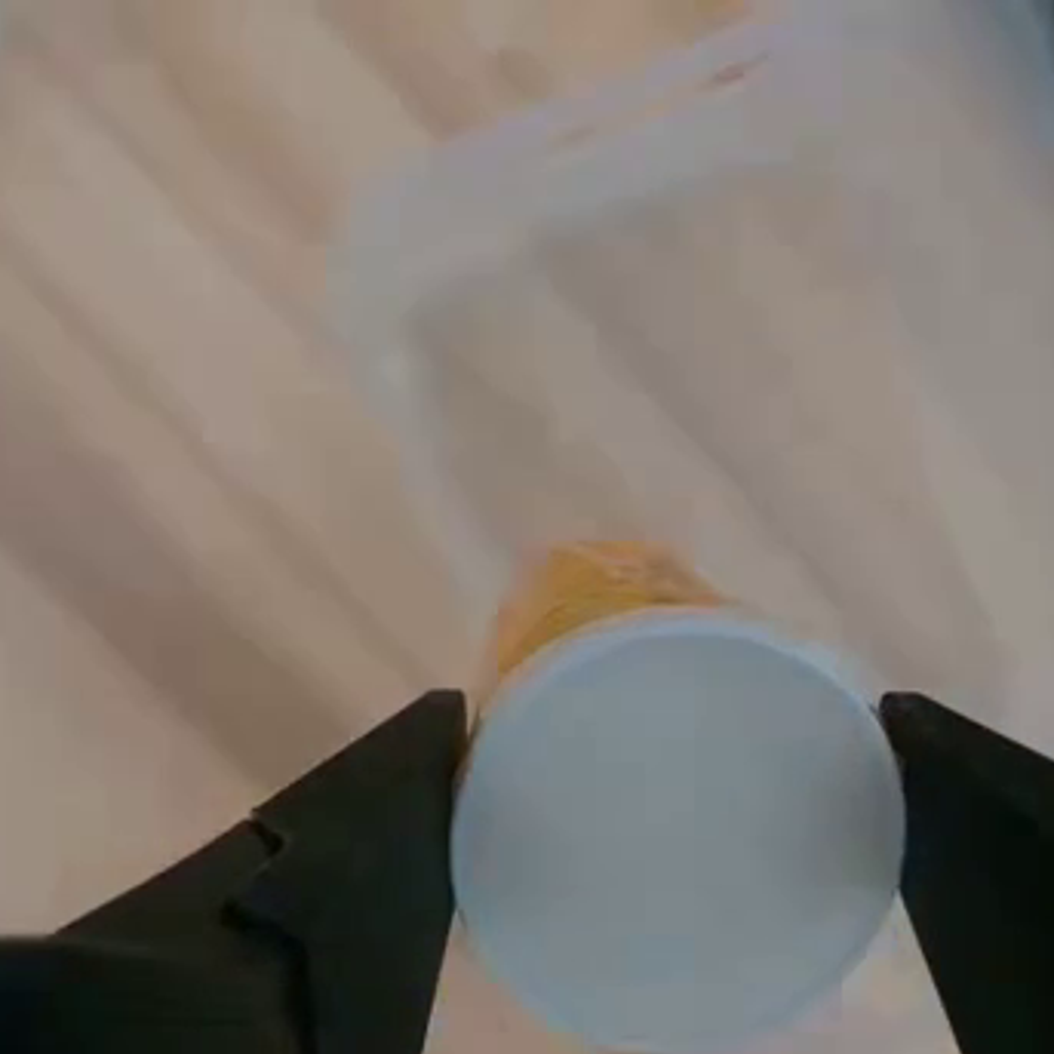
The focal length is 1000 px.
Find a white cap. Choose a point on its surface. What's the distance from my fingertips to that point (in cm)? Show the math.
Where the fingertips would meet: at (685, 729), depth: about 10.9 cm
White cap: at (674, 812), depth: about 9.4 cm
Ahead = object depth - fingertip depth = 9.4 - 10.9 = -1.5 cm
Right of the fingertips: about -0.2 cm
Down from the fingertips: about 0.5 cm
Straight-line distance = sqrt(ahead^2 + right^2 + down^2) = sqrt((-1.5)^2 + (-0.2)^2 + 0.5^2) = 1.6 cm
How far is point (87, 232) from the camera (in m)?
0.23
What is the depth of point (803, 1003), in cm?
9.8
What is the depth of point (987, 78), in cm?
26.1
